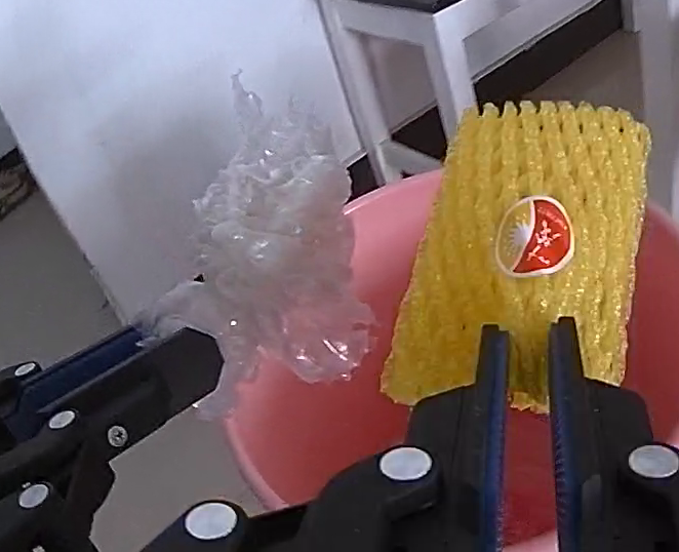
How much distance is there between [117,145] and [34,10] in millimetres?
240

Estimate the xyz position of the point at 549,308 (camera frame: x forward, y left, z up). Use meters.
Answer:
(0.123, -0.042, -0.007)

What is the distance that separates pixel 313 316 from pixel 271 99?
2.942ft

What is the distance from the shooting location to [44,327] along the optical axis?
52.54 inches

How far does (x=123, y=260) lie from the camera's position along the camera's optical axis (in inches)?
39.01

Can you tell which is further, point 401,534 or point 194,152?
point 194,152

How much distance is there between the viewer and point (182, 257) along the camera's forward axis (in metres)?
1.053

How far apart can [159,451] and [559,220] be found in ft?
3.170

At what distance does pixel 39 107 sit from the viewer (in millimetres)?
818

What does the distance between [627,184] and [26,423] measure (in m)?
0.165

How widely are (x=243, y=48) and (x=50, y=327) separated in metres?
0.787

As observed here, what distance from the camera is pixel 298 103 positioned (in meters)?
1.055

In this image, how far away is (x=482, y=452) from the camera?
87 millimetres

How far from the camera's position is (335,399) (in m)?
0.363

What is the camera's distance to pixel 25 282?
1.502m

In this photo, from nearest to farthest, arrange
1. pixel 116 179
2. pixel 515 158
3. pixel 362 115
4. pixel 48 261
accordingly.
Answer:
pixel 515 158 < pixel 116 179 < pixel 362 115 < pixel 48 261

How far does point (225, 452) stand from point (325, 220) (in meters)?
0.830

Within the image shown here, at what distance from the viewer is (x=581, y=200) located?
13.2 centimetres

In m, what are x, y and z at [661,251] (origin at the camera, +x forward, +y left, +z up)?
(0.263, -0.146, 0.009)

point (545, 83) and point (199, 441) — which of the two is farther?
point (545, 83)

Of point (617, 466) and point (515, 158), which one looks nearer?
point (617, 466)

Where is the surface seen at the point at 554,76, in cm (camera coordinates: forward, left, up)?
(141.2, -51.1, 48.3)

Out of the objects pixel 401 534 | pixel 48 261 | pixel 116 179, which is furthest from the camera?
pixel 48 261
